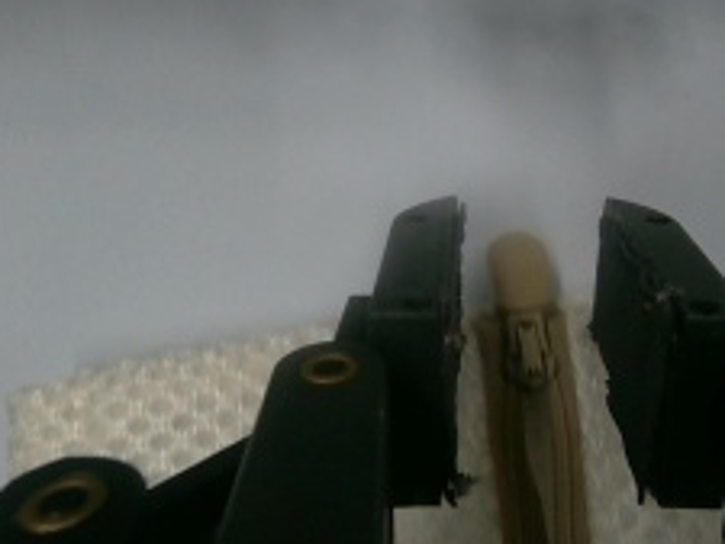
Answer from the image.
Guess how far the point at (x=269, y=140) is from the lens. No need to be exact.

About 14cm

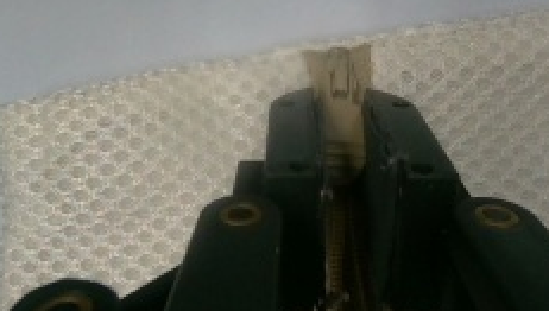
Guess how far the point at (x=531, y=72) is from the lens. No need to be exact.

About 11cm

